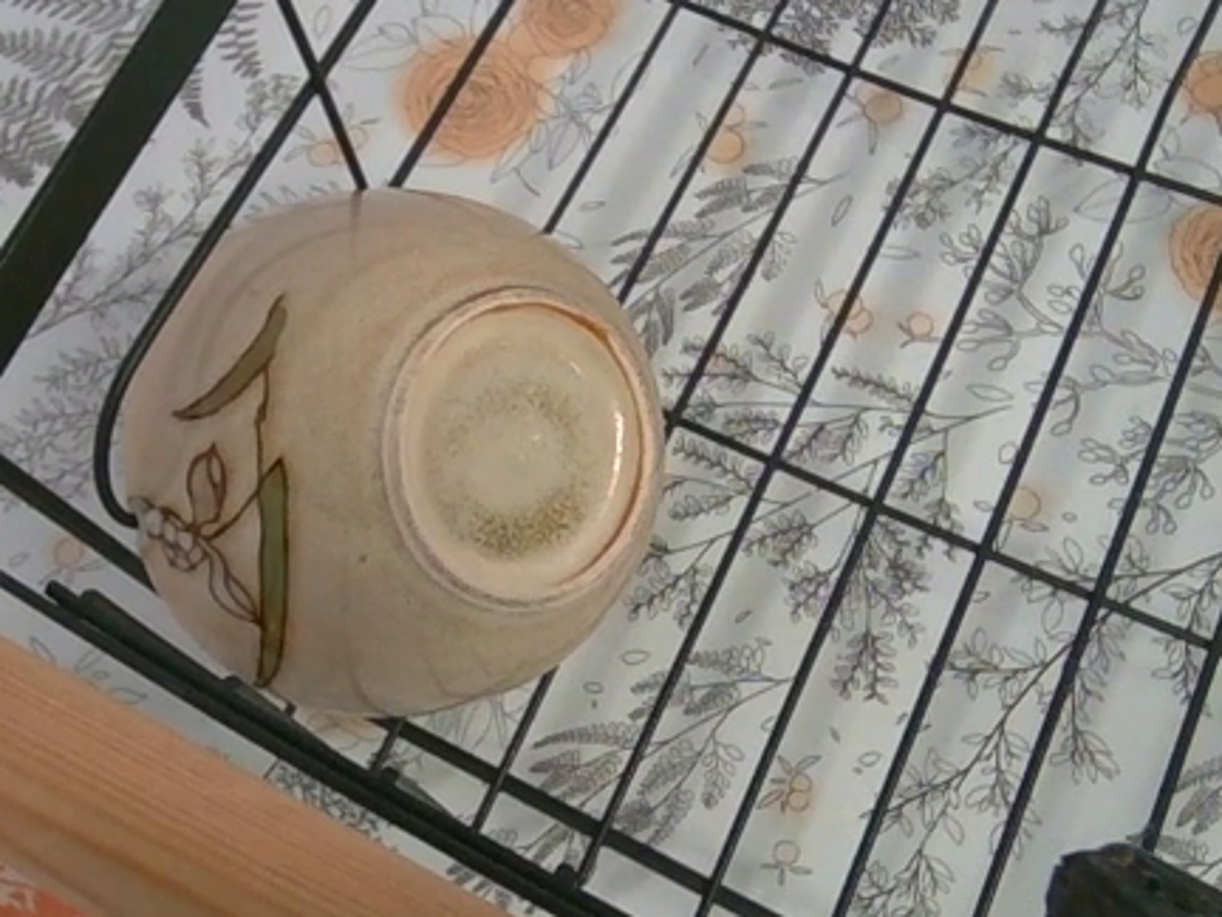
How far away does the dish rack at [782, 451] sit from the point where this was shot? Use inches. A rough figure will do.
Close to 13 inches.

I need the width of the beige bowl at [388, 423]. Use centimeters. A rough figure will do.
Around 10 centimeters, I'd say.

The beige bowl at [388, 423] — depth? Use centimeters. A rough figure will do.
Estimated at 22 centimeters.

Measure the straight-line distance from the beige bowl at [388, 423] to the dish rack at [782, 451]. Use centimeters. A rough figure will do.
roughly 14 centimeters

